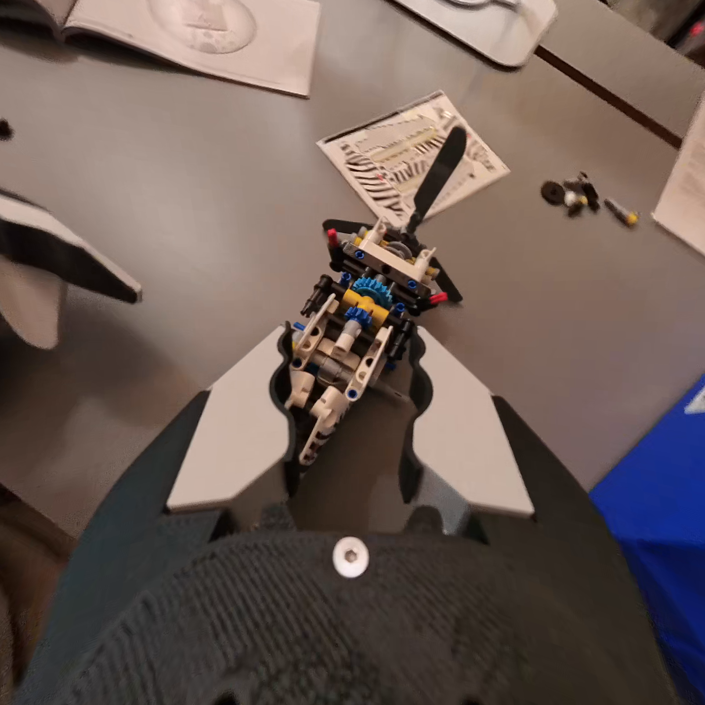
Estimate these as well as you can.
depth check: point x=675, y=16 beyond point x=266, y=484?
1. No 2. Yes
2. Yes
how far away is point x=447, y=387 from the camera in this shot
1. 186 millimeters 2. 47 millimeters 3. 93 millimeters 4. 23 millimeters
3. 93 millimeters
Tell me how much more distant point x=147, y=331 is than point x=375, y=615.
1. 298 millimeters 2. 142 millimeters 3. 206 millimeters
2. 142 millimeters
Which is at less depth: point x=182, y=508 or point x=625, y=88?
1. point x=625, y=88 2. point x=182, y=508
2. point x=182, y=508
